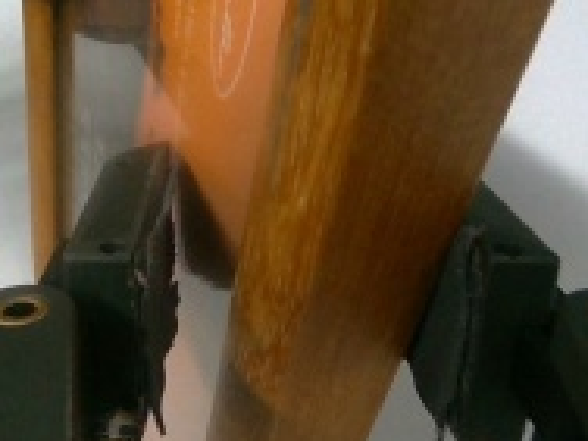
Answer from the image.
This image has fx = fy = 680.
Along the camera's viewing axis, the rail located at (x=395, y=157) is 6.6 cm out.
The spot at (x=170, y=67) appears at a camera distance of 9.3 cm.
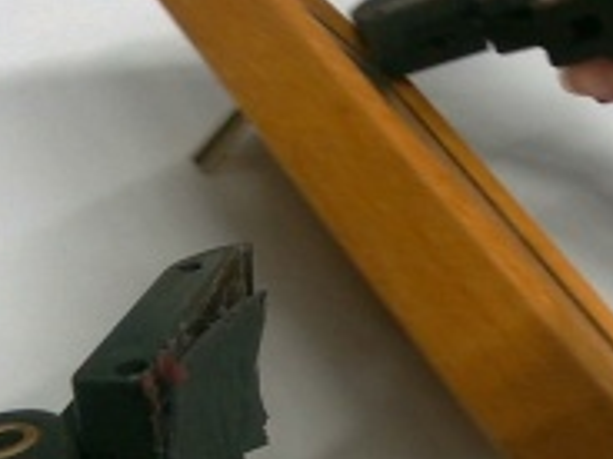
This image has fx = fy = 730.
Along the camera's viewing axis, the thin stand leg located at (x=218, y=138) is 22.8 cm out.
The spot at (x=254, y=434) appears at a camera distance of 10.5 cm.
